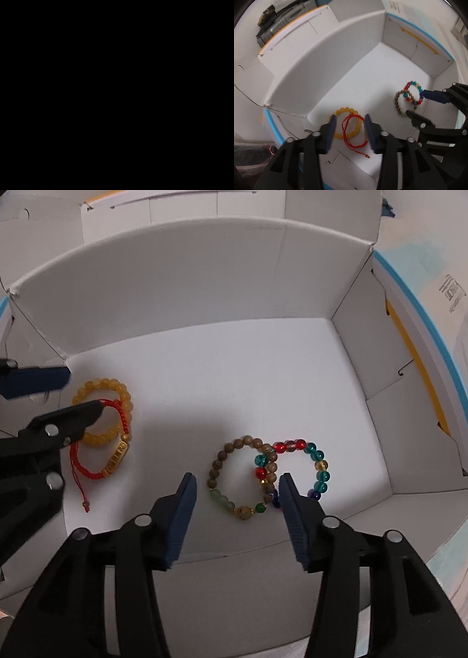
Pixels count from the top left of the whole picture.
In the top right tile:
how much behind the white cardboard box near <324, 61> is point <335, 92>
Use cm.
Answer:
6.8cm.
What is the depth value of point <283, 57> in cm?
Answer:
22.9cm.
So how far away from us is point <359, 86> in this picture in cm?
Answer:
20.7cm.
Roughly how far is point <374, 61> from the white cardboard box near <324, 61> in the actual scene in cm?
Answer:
14.5cm.
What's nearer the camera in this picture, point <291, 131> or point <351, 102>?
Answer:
Point <291, 131>.
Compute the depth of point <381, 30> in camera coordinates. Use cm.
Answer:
20.0cm.
